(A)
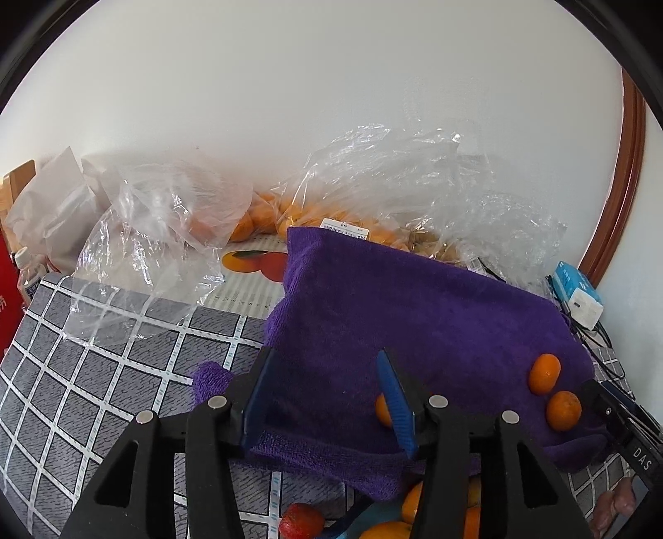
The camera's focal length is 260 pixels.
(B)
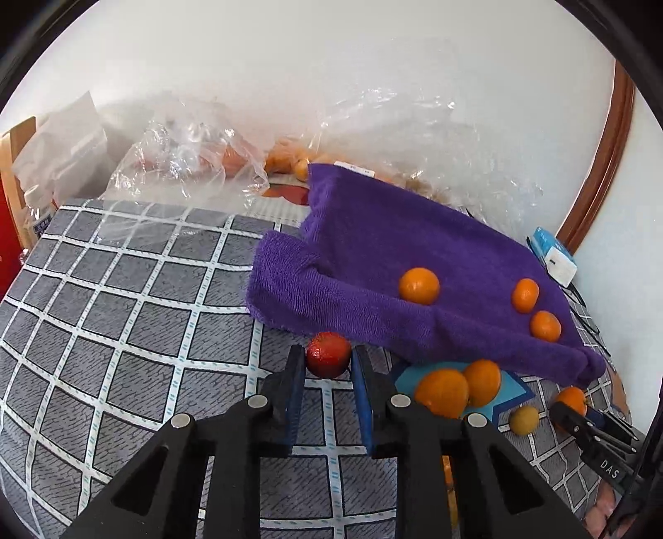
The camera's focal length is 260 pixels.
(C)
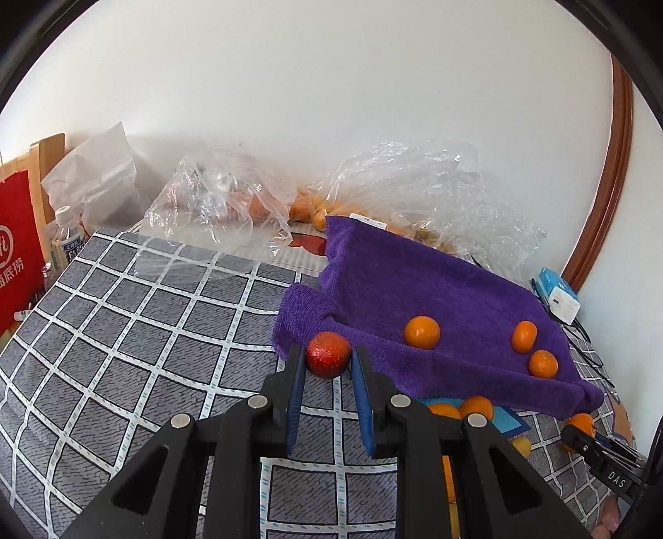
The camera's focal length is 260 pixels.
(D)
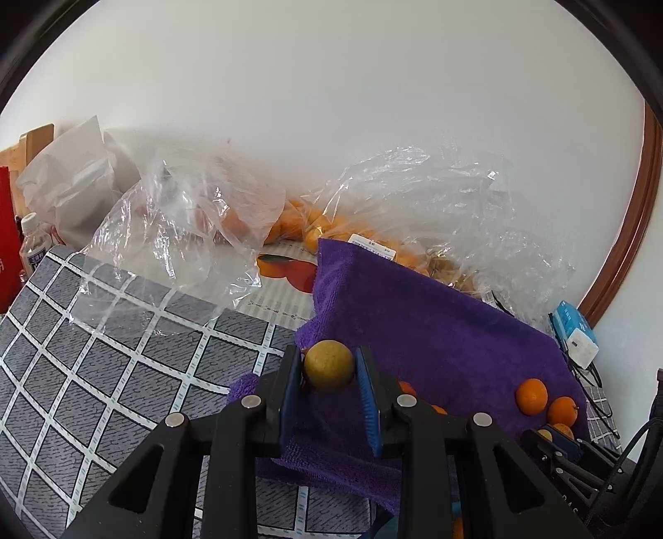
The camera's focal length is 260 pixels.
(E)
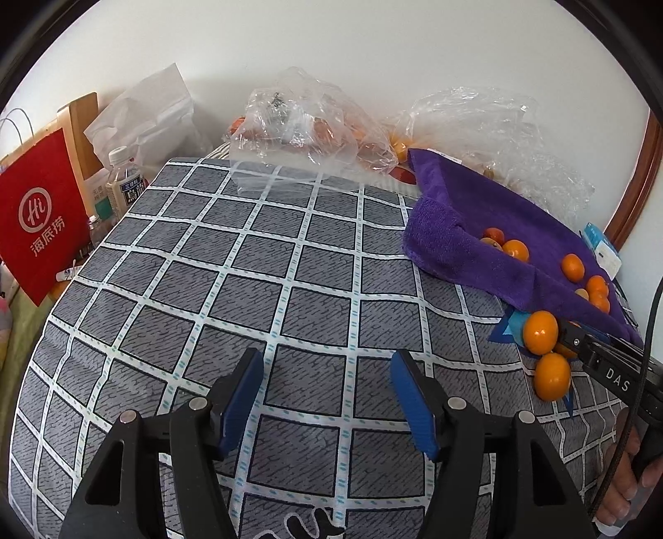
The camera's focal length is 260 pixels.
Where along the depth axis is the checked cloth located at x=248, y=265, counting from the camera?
about 16 cm

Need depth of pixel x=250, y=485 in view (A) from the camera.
about 10 cm

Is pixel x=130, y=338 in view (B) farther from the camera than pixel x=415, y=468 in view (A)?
yes

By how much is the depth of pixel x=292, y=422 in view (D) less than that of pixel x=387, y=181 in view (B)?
24 cm

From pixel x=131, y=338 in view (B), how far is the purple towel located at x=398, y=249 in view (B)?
about 24 cm

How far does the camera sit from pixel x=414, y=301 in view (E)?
about 16 cm

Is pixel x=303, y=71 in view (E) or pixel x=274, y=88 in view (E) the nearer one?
pixel x=274, y=88 in view (E)

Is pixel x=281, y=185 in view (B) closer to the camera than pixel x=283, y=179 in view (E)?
no

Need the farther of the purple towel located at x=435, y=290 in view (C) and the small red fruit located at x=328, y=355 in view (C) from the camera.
the purple towel

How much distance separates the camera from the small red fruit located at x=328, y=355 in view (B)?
about 11 cm

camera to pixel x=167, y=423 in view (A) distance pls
about 6 cm

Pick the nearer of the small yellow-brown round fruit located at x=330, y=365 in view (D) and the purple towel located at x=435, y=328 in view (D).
the small yellow-brown round fruit

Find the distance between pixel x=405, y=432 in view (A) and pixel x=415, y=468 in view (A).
about 5 cm

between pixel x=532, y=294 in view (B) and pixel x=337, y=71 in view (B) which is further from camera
pixel x=337, y=71 in view (B)

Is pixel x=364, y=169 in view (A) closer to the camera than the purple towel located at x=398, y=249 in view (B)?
no

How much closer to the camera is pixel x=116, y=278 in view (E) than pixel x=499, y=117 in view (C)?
20 cm

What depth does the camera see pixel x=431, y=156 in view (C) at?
about 32 cm

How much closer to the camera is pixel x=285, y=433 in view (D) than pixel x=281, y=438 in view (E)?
3 cm

